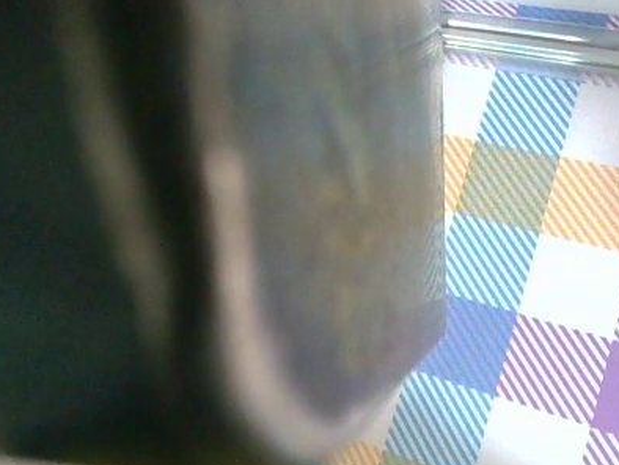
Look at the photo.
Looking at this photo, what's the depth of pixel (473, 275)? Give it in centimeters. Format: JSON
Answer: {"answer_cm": 68.0}
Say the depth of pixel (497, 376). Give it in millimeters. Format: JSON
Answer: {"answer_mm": 648}
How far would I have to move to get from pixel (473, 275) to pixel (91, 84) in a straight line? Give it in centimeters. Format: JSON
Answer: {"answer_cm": 58.4}
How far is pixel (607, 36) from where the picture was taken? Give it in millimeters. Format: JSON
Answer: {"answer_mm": 690}
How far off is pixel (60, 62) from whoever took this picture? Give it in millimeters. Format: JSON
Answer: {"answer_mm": 139}
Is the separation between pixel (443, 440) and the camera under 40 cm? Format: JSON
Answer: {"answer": false}
